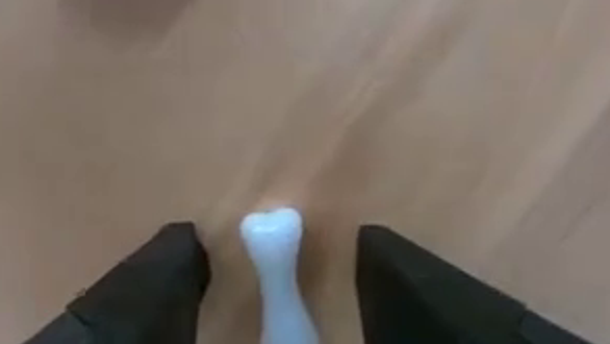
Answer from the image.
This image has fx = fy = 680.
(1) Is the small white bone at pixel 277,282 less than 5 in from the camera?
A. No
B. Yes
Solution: B
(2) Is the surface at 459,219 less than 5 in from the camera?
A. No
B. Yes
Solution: B
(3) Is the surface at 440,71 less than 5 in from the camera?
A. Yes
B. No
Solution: A
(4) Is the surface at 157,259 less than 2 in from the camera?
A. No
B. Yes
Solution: A
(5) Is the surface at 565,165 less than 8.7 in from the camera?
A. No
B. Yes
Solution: B
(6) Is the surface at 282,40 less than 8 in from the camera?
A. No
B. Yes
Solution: B
